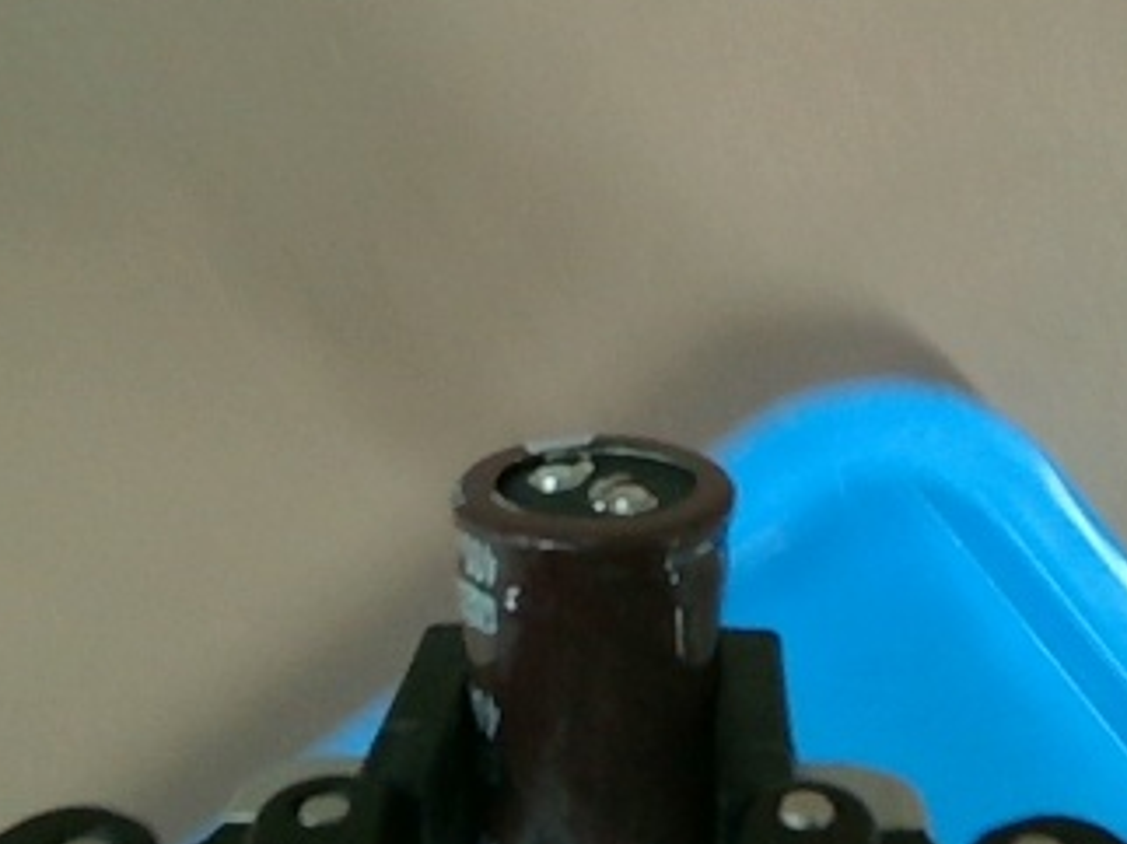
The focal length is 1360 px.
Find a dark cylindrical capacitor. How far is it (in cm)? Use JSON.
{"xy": [589, 534], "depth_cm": 13.1}
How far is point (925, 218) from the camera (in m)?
0.253
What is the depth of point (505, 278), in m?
0.263
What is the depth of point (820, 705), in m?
0.262
